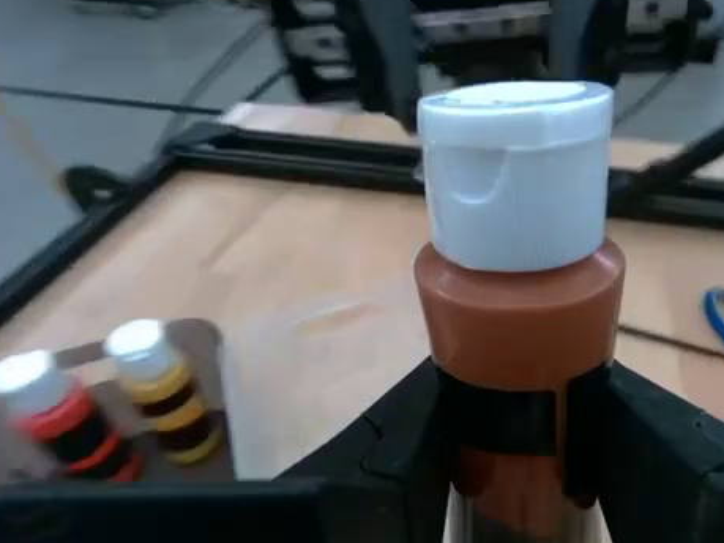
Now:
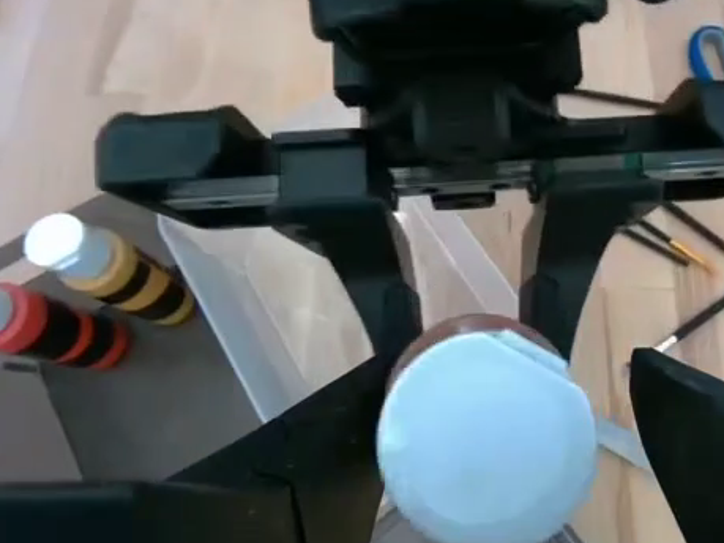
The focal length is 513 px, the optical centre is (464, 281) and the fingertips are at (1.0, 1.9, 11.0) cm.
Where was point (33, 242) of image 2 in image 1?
[117, 335]
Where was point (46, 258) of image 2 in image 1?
[119, 351]
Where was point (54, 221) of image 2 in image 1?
[141, 324]
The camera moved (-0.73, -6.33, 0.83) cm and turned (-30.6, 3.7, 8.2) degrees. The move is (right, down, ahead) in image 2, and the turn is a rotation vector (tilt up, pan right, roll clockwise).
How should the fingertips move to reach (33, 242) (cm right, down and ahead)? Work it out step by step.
In image 1: (117, 335)
Lens distortion: small
Corrected for the turn = (117, 335) rotated by (30.6, -3.7, -8.2) degrees = (32, 104)
Disparity in y = 104 − 242 = -138 px
Pixels from centre = 104 − 281 = -177 px
Depth = (focal length × move down − pixels from centre × move ahead) / disparity = (513 × (-6.33) − (-177) × 0.83) / (-138) = (-3247.29 − (-146.91)) / (-138) = -3100.38 / (-138) = 22.5 cm
Right of the camera ≈ -19.2 cm
Down from the camera ≈ -1.8 cm
From the fingertips = (right, down, depth) − fingertips = (-19.2, -1.8, 22.5) − (1.0, 1.9, 11.0) = (-20.2, -3.7, 11.5) cm
Would the fingertips close on that exact spot? no
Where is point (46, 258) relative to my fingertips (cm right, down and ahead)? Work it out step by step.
In image 1: (119, 351)
Lens distortion: small
Corrected for the turn = (119, 351) rotated by (30.6, -3.7, -8.2) degrees = (44, 122)
Disparity in y = 122 − 258 = -136 px
Pixels from centre = 122 − 281 = -159 px
Depth = (focal length × move down − pixels from centre × move ahead) / disparity = (513 × (-6.33) − (-159) × 0.83) / (-136) = (-3247.29 − (-131.97)) / (-136) = -3115.32 / (-136) = 22.9 cm
Right of the camera ≈ -18.9 cm
Down from the camera ≈ -1.1 cm
From the fingertips = (right, down, depth) − fingertips = (-18.9, -1.1, 22.9) − (1.0, 1.9, 11.0) = (-19.9, -3.0, 11.9) cm
Would the fingertips close on that exact spot? no
